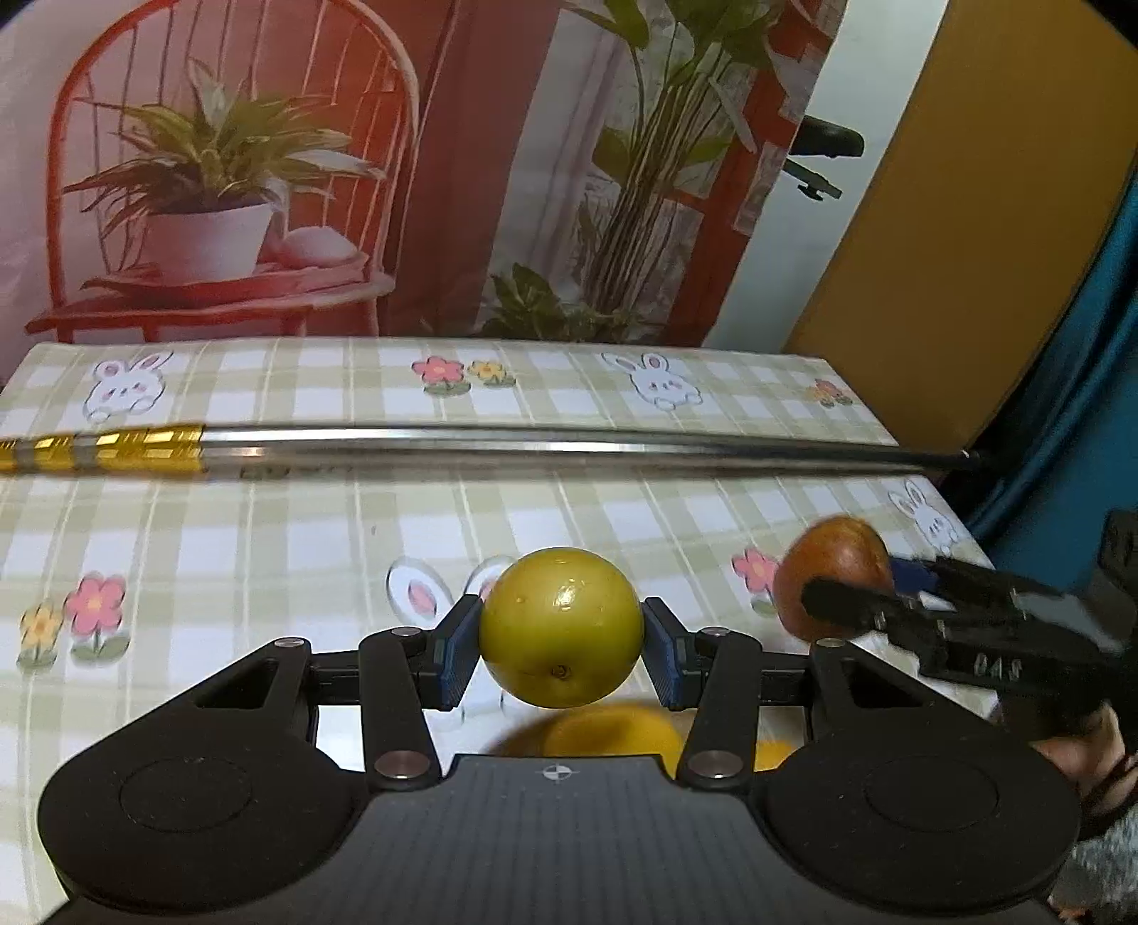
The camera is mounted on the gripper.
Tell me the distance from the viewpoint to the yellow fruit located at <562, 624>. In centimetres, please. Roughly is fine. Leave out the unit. 13
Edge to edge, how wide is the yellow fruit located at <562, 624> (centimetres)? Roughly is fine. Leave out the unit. 4
